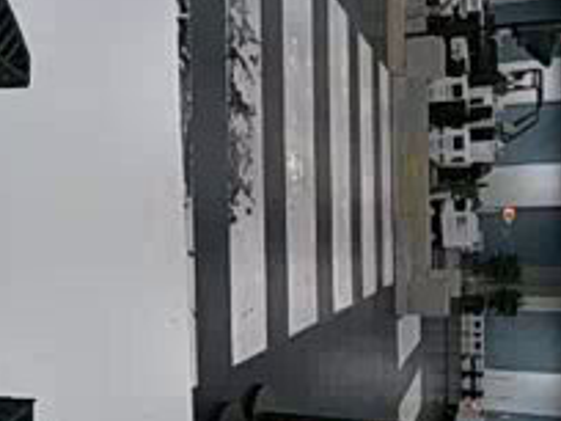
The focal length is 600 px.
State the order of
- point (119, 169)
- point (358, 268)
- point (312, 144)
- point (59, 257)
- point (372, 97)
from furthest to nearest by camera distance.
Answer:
point (372, 97)
point (358, 268)
point (312, 144)
point (119, 169)
point (59, 257)

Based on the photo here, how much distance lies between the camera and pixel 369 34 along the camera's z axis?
5.502m

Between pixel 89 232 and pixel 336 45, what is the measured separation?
410.6 cm

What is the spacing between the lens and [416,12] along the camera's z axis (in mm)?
6688

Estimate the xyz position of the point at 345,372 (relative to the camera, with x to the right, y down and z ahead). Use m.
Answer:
(0.472, 1.205, 4.392)

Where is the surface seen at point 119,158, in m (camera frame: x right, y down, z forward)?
(-0.153, -0.049, 0.561)

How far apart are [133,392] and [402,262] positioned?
20.762 feet

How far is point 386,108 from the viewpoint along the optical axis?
6265 millimetres

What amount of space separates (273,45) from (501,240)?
1135.7 centimetres

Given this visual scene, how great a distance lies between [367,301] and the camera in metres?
5.156

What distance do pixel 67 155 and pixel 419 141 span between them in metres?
7.174

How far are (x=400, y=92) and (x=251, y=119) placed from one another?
4.408 m

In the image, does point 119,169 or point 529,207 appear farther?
point 529,207

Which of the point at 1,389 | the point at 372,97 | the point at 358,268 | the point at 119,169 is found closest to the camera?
the point at 1,389

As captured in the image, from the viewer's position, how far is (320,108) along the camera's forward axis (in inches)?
155.37

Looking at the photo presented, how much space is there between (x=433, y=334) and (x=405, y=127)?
411.1 cm

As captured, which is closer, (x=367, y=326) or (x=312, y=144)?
(x=312, y=144)

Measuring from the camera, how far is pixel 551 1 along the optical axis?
13403 millimetres

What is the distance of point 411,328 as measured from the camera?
7.573 m

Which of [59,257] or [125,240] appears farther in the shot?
[125,240]

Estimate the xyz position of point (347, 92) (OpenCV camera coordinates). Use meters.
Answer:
(0.510, -0.903, 4.672)

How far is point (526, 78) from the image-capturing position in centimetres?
1180.4

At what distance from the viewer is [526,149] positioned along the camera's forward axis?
1309.7 centimetres
